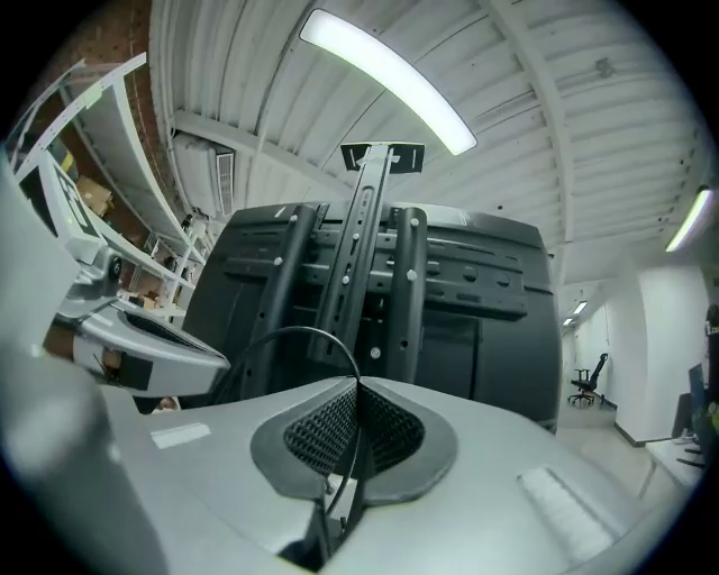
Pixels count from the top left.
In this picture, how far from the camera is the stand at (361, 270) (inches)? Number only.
11.4
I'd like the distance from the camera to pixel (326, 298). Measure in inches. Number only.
11.1
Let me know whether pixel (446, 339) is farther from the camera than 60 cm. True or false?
False.
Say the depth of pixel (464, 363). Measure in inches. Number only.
11.4
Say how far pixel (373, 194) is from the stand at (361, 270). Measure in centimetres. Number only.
18.3
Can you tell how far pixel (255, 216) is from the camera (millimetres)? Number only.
554
